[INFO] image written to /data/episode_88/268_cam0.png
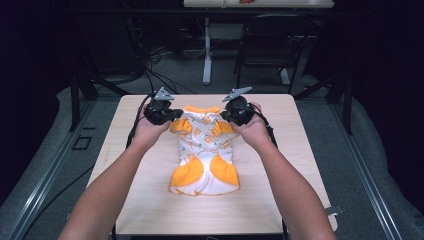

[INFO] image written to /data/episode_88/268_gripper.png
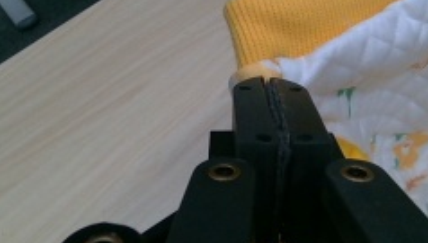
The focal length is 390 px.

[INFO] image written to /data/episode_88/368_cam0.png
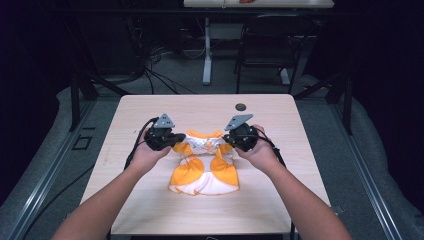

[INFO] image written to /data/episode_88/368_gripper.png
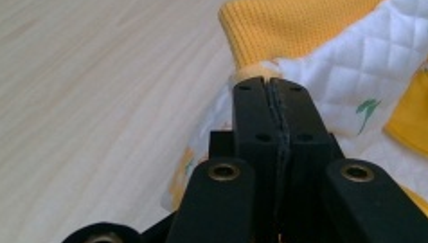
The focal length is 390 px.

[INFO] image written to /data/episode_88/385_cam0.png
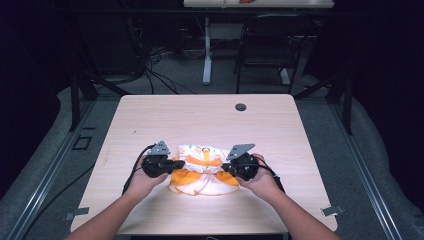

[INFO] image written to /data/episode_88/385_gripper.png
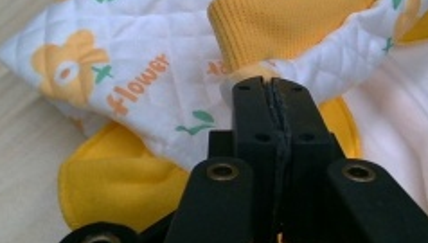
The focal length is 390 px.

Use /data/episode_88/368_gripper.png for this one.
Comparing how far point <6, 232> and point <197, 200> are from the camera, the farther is point <6, 232>.
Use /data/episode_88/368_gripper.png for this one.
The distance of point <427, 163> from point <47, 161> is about 22.1 centimetres.
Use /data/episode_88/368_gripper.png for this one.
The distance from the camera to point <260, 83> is 9.8 centimetres.
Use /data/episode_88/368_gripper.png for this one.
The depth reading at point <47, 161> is 24.1 centimetres.
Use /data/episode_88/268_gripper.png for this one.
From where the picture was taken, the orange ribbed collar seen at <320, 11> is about 10.4 centimetres away.
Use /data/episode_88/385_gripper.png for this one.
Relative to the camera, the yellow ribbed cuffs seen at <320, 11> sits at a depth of 11.5 centimetres.
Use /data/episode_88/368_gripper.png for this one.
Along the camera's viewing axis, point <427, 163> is 21.5 centimetres out.
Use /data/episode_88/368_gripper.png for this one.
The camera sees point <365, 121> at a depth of 12.8 centimetres.
